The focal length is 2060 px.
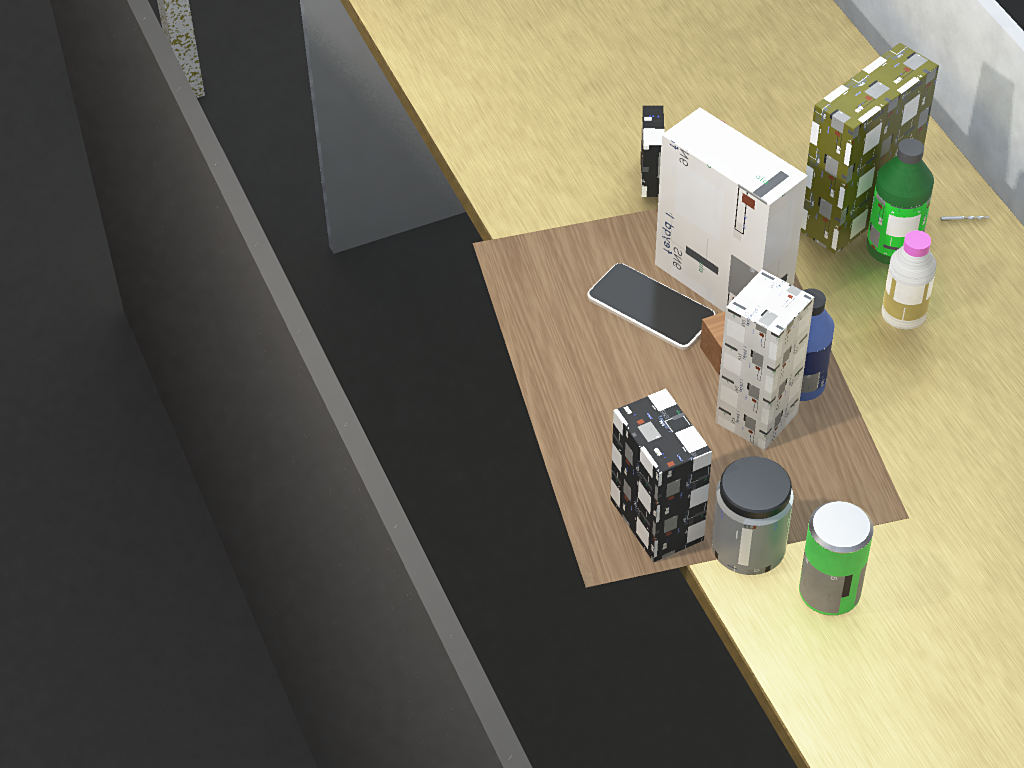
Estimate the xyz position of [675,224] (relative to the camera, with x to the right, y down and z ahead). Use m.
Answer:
(0.193, -0.189, 2.435)

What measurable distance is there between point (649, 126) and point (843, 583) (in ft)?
2.269

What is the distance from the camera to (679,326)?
244.0 centimetres

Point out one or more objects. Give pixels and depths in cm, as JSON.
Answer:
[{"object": "jar", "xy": [752, 515], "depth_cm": 213.4}, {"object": "box", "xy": [763, 358], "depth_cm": 222.0}]

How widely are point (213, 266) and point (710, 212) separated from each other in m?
0.578

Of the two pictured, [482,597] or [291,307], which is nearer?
[291,307]

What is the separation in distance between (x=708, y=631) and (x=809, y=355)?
0.778 meters

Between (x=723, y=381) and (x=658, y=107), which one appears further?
(x=658, y=107)

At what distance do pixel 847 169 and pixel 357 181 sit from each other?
1172 mm

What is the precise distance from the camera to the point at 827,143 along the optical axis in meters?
2.415

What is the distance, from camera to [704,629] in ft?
9.795

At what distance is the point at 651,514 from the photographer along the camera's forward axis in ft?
7.141

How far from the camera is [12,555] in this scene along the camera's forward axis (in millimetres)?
3091

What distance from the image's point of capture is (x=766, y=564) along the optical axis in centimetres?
220.0

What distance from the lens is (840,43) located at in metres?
2.779

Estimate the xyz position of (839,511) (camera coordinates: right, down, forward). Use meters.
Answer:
(0.337, 0.131, 2.119)

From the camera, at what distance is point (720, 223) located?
236.6 cm
